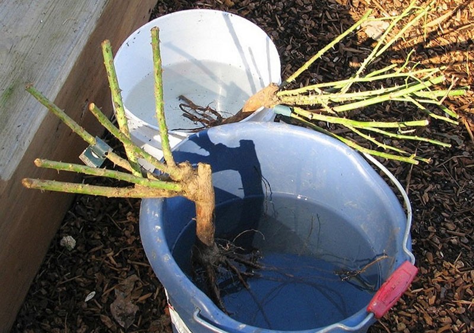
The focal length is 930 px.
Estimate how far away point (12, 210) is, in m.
1.38
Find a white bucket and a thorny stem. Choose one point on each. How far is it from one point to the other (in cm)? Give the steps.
White bucket: pixel (194, 71), depth ~ 173.4 cm
Thorny stem: pixel (96, 189), depth ~ 121.5 cm
Offset across the image ~ 23.1 cm
Depth offset = 173.4 - 121.5 = 51.9 cm
Straight-line distance = sqrt(offset across the image**2 + depth offset**2) = sqrt(23.1**2 + 51.9**2) = 56.8 cm
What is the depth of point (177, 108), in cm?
170.6
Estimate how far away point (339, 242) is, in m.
1.42
